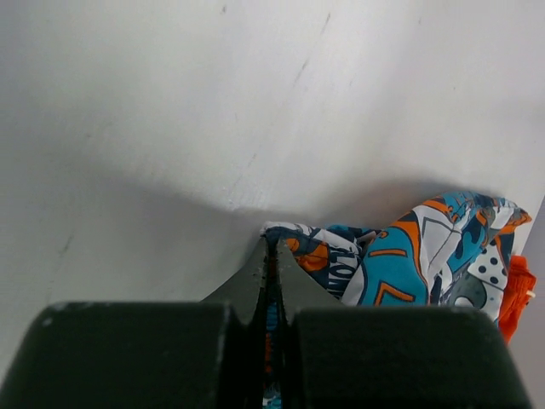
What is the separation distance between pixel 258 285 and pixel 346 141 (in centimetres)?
12.5

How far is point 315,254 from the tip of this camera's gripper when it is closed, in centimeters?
2.9

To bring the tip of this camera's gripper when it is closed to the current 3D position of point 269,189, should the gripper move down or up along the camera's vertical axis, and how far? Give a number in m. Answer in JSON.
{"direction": "up", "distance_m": 0.026}

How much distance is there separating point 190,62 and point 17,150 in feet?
0.20

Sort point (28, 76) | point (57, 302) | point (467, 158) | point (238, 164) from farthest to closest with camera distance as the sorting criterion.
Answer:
point (467, 158) > point (238, 164) > point (57, 302) > point (28, 76)

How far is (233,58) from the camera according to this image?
5.12 inches

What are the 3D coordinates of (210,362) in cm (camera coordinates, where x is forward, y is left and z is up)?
(3.3, 0.6, -1.5)

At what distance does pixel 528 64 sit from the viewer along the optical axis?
39.0cm

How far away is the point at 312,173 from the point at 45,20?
0.417 ft

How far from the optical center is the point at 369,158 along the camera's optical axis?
214mm

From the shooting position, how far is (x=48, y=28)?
9.0 centimetres

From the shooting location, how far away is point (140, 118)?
0.370 feet

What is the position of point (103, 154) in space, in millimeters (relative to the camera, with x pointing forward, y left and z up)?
(108, 56, 17)

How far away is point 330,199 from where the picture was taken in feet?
0.65

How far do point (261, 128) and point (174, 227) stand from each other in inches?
2.25

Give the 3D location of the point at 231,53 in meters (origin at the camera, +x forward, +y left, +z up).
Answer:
(0.129, 0.017, 0.060)

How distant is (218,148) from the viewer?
137 mm

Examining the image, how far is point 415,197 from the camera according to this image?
277 millimetres

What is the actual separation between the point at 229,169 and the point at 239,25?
0.06 meters

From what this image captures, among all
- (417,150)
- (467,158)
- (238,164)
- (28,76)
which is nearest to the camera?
(28,76)

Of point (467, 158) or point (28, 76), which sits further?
point (467, 158)

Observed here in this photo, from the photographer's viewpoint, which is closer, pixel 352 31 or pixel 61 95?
pixel 61 95

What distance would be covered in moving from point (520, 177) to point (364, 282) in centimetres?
49.9

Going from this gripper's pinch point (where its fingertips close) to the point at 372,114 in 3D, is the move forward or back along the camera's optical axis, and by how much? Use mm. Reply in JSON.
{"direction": "forward", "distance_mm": 54}

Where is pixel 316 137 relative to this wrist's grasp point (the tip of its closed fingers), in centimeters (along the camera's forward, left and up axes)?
(2.5, -2.3, 5.4)

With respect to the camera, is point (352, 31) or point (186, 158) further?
point (352, 31)

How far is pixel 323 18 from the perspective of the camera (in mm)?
155
